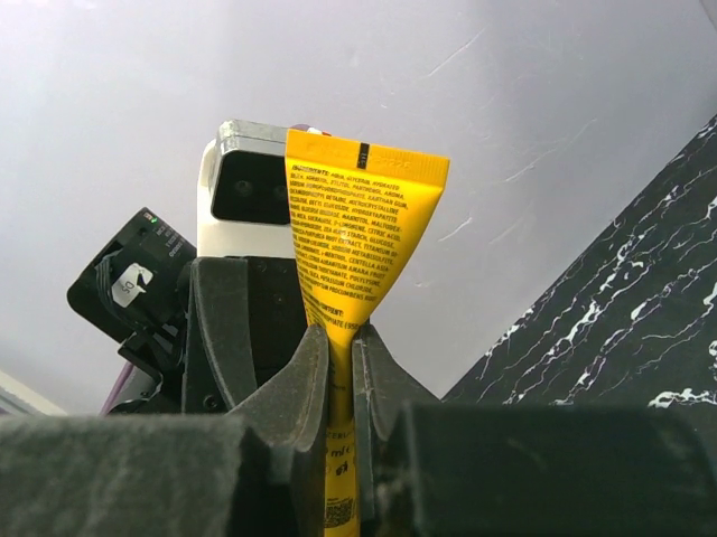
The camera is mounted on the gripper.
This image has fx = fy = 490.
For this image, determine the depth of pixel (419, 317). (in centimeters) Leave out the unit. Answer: 73
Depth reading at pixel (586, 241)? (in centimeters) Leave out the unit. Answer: 71
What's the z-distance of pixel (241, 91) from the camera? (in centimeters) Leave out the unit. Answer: 59
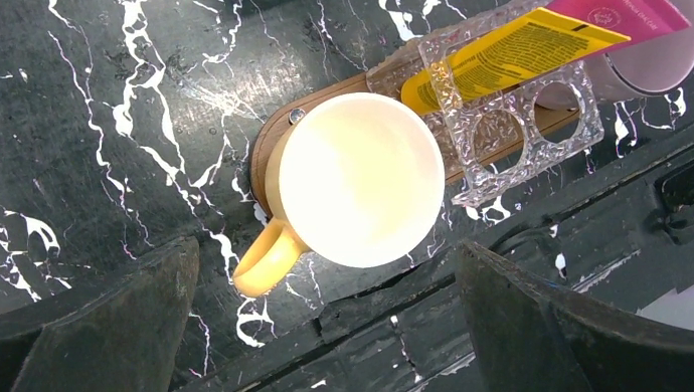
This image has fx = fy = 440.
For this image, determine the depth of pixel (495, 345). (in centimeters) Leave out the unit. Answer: 12
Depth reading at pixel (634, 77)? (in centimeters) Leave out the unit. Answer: 30
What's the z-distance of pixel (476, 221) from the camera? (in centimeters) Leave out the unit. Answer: 37
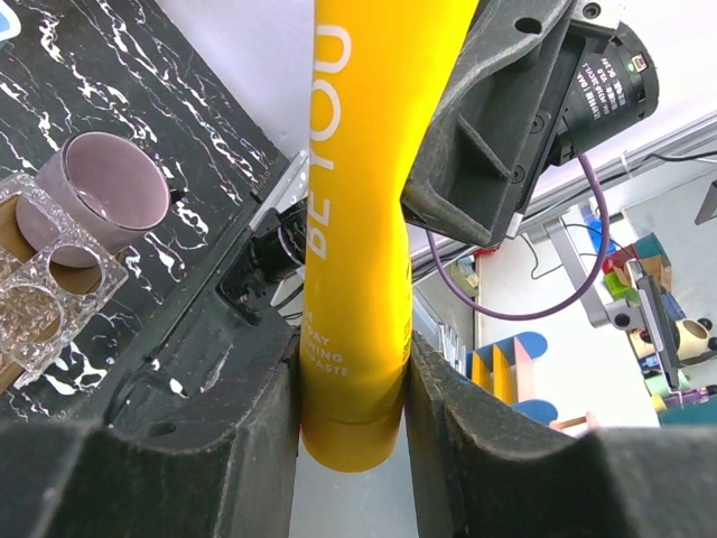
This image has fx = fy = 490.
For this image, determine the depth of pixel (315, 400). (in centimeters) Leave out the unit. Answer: 12
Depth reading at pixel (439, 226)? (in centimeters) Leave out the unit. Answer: 15
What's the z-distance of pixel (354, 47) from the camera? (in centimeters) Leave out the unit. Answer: 7
